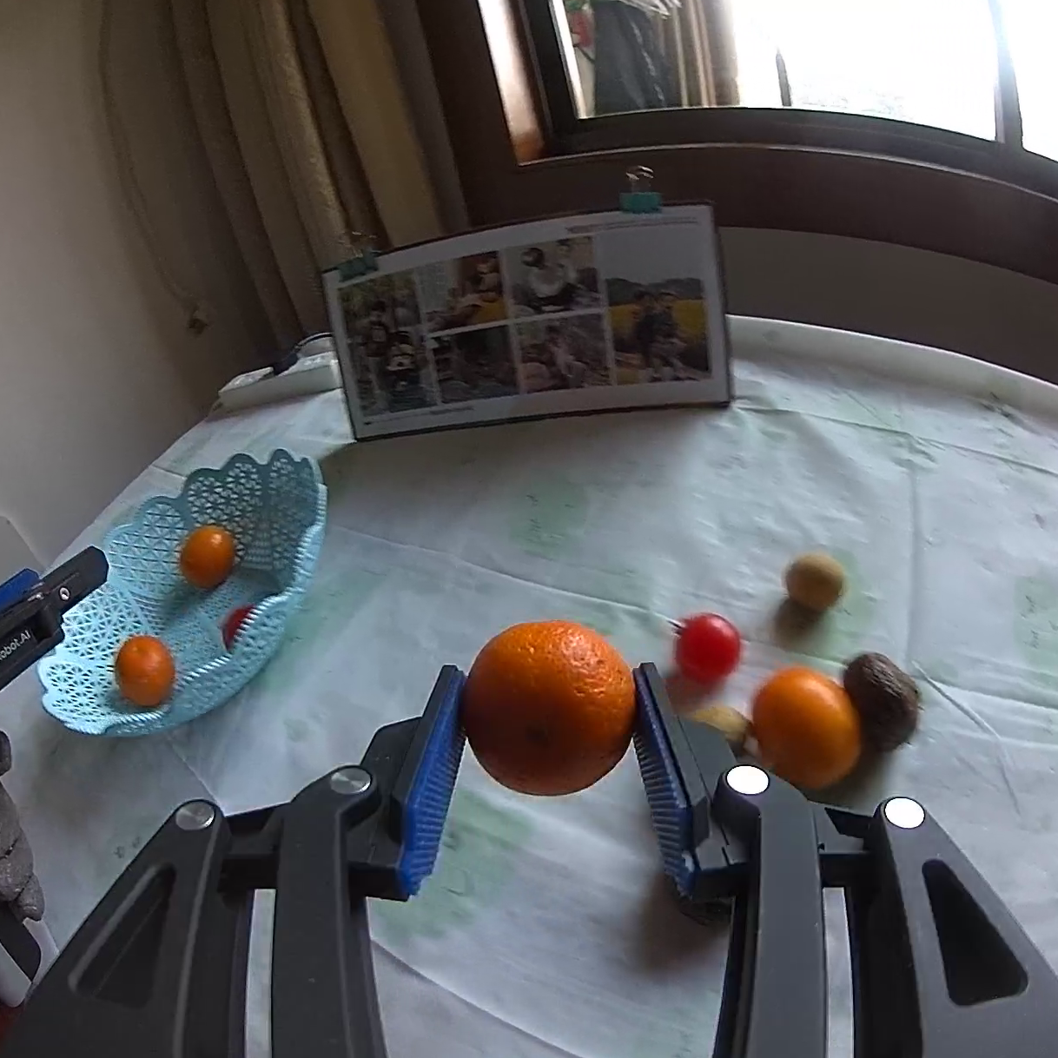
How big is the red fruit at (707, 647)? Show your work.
Actual span ≈ 2.6 cm
Opposite edges: (707, 614), (707, 682)
Apparent span = 682 - 614 = 68 px
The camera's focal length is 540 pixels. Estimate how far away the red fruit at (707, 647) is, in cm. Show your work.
Distance from the camera = focal length · actual span / apparent span = 540 · 2.6 / 68 = 20.6 cm
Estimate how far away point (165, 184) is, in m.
0.576
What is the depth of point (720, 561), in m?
0.249
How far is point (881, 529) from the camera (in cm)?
24.0
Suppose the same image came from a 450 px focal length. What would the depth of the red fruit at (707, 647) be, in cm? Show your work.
Distance from the camera = focal length · actual span / apparent span = 450 · 2.6 / 68 = 17.2 cm
